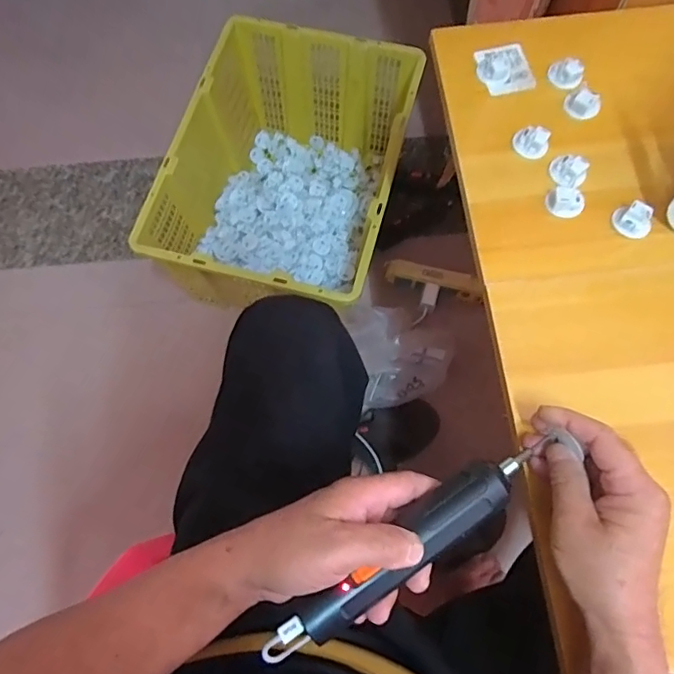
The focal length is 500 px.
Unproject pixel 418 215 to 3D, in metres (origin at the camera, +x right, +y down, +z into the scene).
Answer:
(0.161, -0.239, 0.999)

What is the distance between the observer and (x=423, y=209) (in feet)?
3.289

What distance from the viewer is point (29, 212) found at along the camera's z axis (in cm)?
105.4

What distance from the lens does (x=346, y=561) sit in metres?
0.295

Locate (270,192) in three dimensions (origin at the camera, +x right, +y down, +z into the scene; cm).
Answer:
(-12.7, -27.5, 96.6)

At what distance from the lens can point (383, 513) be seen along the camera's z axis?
339 millimetres

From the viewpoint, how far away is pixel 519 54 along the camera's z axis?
52.0 cm

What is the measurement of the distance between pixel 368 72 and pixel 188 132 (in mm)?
343

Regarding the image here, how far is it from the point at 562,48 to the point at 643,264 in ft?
0.891

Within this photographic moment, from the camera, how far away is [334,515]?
31.0 centimetres

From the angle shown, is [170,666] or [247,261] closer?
[170,666]

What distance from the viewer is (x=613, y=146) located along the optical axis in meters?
0.477

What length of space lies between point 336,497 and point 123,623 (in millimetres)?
150

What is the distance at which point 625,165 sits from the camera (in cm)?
47.0

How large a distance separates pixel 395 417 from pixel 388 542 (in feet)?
1.829

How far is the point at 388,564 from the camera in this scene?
30.1cm

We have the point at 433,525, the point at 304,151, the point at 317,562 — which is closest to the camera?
the point at 317,562

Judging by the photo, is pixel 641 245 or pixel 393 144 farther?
pixel 393 144

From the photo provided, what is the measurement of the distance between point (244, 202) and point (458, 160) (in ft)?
1.848

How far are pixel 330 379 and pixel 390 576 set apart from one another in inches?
7.98

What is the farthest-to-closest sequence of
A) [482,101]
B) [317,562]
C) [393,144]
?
[393,144], [482,101], [317,562]

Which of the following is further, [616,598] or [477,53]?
[477,53]

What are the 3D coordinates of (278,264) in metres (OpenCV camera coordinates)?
(-0.104, -0.127, 0.890)
